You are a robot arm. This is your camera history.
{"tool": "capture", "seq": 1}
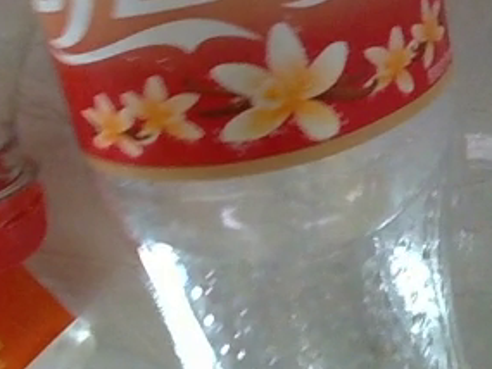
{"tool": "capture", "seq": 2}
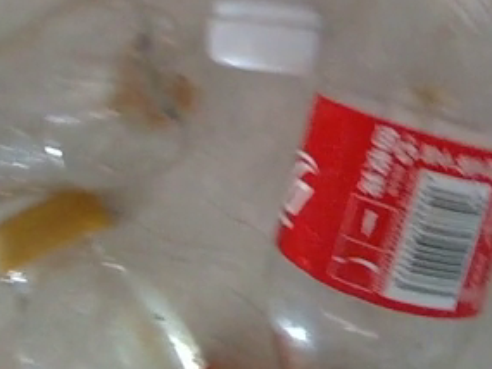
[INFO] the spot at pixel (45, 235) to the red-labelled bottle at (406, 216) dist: 11.8 cm
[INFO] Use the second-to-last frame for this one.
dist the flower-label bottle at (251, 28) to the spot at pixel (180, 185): 2.4 cm
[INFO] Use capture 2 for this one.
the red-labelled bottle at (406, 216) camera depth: 16.7 cm
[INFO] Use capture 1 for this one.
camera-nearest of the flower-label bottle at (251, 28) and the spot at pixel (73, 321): the flower-label bottle at (251, 28)
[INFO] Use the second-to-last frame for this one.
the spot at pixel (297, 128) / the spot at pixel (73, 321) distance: 11.6 cm
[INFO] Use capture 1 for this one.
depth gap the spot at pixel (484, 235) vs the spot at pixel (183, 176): 5.7 cm
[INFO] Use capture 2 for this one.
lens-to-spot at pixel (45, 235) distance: 22.3 cm
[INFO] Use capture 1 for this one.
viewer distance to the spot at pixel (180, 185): 9.1 cm
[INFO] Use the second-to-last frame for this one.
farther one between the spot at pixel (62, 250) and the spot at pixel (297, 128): the spot at pixel (62, 250)
